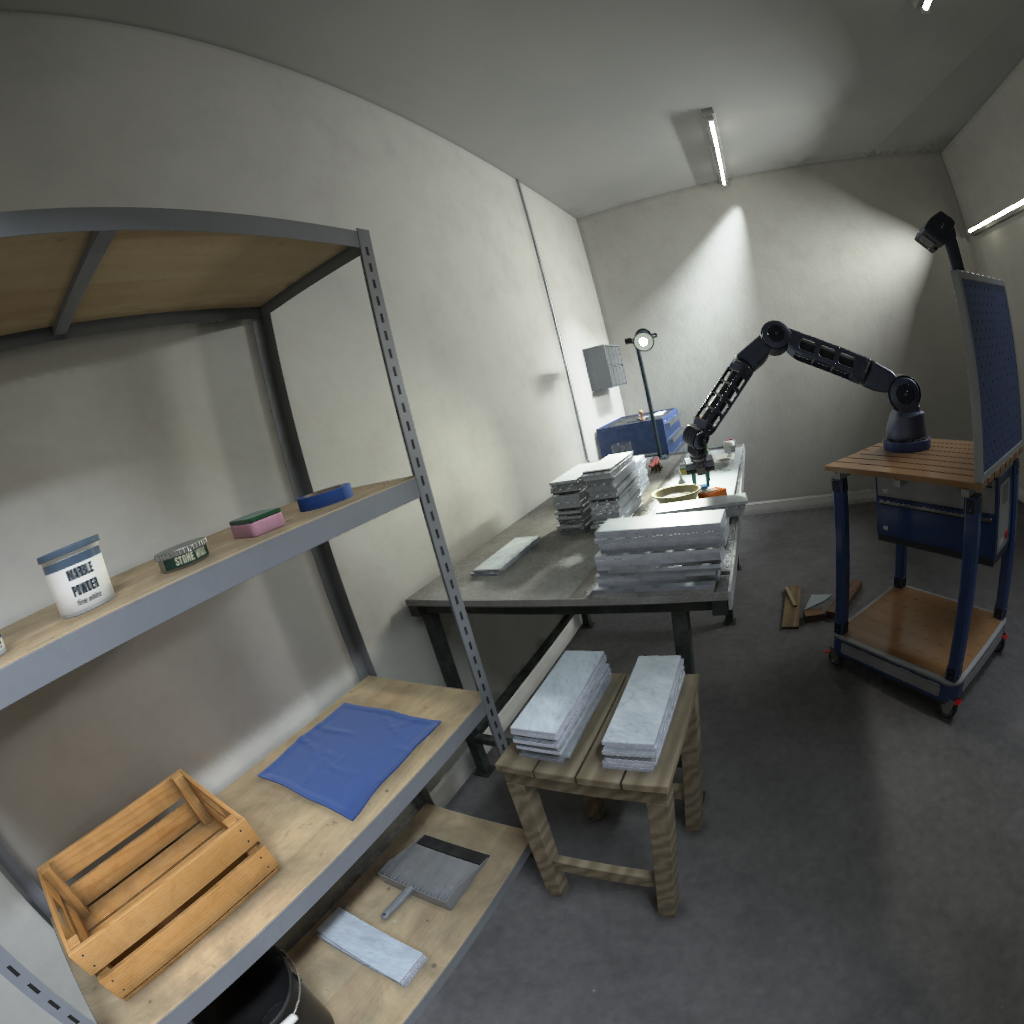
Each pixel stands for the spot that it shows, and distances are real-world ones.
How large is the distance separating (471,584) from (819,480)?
125.63 inches

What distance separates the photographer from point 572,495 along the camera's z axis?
5.530 ft

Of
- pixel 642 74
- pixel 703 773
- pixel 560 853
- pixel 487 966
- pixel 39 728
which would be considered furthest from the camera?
pixel 642 74

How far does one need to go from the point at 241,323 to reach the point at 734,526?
150.4 cm

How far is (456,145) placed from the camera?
6.686 feet

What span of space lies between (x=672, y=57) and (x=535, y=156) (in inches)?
42.75

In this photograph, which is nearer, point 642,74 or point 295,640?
point 295,640

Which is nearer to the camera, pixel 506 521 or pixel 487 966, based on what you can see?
pixel 487 966

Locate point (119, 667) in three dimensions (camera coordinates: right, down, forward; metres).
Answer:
(-0.790, 0.313, 0.728)

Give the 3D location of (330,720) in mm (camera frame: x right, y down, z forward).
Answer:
(-454, 522, 1092)

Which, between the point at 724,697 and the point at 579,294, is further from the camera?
the point at 579,294

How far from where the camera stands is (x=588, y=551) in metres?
1.52

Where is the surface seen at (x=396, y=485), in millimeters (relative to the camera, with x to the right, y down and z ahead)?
(-220, -51, 916)

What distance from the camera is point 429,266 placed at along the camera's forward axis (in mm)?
1780

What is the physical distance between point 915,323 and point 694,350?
1848 mm

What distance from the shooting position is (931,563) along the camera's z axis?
2.04 meters

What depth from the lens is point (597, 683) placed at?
1073mm

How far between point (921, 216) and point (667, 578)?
3803 mm

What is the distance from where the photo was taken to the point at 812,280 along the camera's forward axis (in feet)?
9.53

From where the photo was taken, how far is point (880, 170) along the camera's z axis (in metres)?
2.31

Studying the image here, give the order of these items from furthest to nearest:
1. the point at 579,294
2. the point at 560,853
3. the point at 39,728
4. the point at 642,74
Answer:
the point at 579,294
the point at 642,74
the point at 560,853
the point at 39,728

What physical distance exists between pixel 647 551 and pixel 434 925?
1.11m

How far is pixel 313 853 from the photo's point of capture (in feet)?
2.17
